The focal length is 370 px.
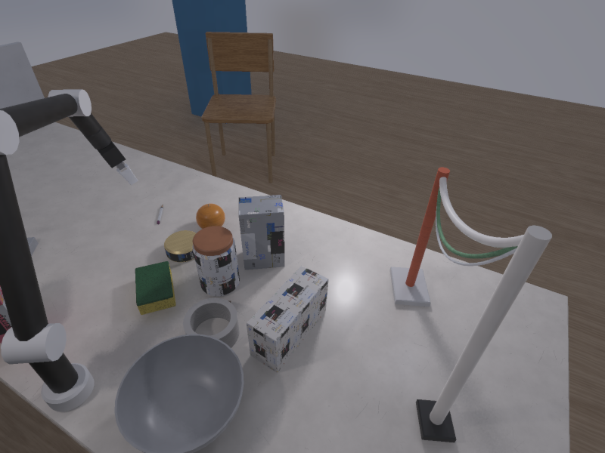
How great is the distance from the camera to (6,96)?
52.17 inches

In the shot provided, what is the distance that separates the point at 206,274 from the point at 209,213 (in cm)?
22.0

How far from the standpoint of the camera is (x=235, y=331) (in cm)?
70.5

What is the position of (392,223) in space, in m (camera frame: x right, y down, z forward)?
(0.538, -0.016, 2.231)

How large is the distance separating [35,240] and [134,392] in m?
0.551

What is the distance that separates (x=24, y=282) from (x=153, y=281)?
29.5 centimetres

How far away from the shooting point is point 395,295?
0.802 meters

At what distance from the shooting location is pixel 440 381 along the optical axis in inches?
26.24

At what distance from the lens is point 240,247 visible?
931mm

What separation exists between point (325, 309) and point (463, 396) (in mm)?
294

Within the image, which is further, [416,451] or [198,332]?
[198,332]

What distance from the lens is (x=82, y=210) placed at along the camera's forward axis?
103.5cm

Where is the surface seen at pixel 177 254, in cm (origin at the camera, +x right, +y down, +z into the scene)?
(-29.1, 6.4, 86.3)

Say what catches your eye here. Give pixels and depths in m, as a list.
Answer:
- can (180, 246): 0.877 m
- jar (216, 260): 0.735 m
- sponge (154, 288): 0.776 m

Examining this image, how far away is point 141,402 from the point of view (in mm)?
603

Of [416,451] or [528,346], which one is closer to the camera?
[416,451]

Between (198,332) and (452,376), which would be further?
(198,332)

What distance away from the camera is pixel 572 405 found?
140.2cm
